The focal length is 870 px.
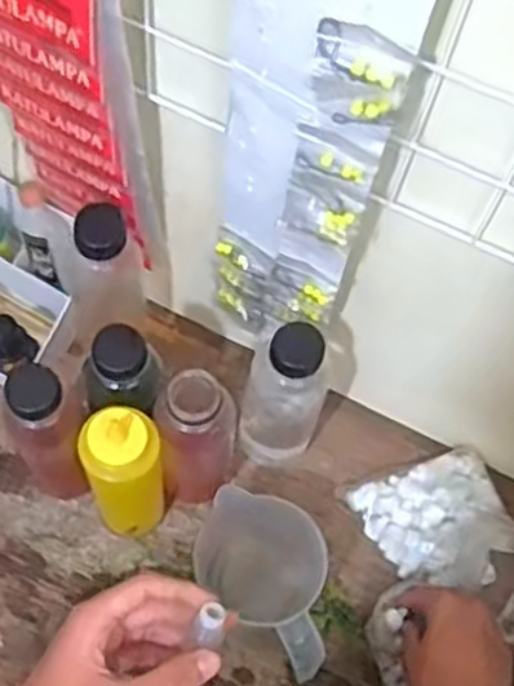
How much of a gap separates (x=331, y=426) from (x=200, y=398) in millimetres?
201

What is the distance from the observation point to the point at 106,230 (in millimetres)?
687

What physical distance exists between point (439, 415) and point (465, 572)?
0.140 m

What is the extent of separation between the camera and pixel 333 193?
0.549 meters

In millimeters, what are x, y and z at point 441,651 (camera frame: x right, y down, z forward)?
(135, 227, 626)

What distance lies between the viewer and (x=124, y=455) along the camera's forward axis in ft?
1.969

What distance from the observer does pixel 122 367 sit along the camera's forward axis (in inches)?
24.96

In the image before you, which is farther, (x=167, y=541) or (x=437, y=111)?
(x=167, y=541)

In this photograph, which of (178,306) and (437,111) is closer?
(437,111)

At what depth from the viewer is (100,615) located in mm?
476

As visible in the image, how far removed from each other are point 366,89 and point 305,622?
38.5 cm

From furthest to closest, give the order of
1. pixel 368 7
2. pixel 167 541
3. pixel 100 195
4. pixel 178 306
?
pixel 178 306
pixel 167 541
pixel 100 195
pixel 368 7

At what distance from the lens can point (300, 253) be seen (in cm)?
62.9

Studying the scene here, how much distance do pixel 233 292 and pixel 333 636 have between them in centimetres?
30.5

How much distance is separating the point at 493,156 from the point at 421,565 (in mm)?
367

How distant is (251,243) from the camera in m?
0.658

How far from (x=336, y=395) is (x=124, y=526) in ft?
0.777

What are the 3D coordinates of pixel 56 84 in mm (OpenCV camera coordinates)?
(-130, -162, 580)

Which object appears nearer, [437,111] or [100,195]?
[437,111]

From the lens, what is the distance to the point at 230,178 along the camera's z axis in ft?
1.996

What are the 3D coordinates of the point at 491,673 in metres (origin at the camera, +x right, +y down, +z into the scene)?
(0.171, 0.241, 0.621)

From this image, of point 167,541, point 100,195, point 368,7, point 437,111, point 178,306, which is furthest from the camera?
point 178,306

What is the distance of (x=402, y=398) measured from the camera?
0.790 meters
